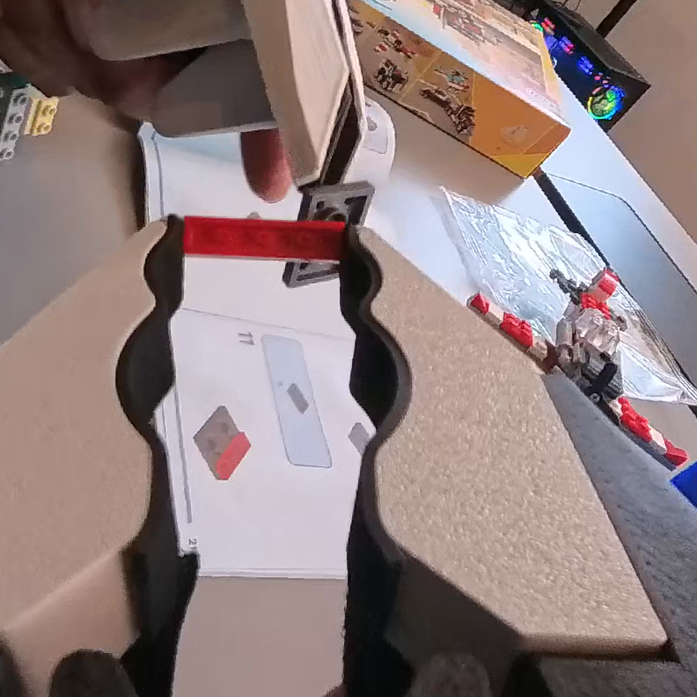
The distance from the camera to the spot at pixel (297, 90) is 13.8 cm.
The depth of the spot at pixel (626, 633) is 7.1 cm.
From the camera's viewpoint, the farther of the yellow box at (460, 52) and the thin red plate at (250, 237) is the yellow box.
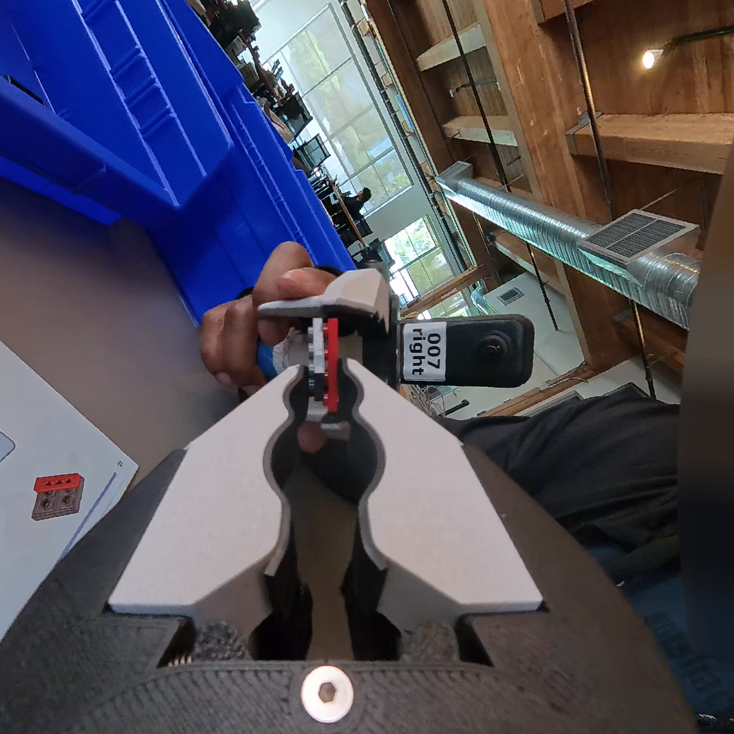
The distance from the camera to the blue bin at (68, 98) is 29.4 cm.
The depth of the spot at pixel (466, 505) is 8.0 cm.
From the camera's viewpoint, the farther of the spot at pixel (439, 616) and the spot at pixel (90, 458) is the spot at pixel (90, 458).
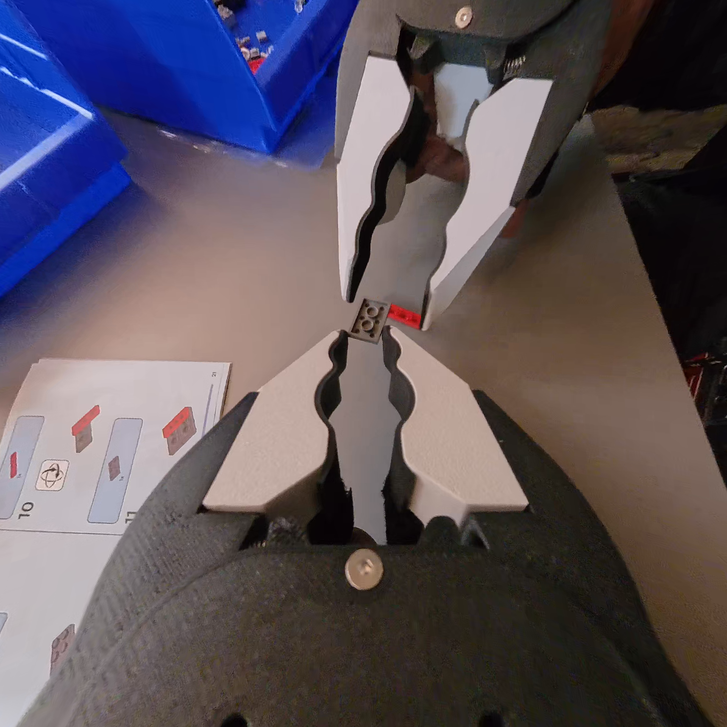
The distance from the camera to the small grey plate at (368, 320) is 15.3 cm.
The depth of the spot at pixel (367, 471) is 16.4 cm.
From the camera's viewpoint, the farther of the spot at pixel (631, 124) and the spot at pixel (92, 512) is the spot at pixel (631, 124).
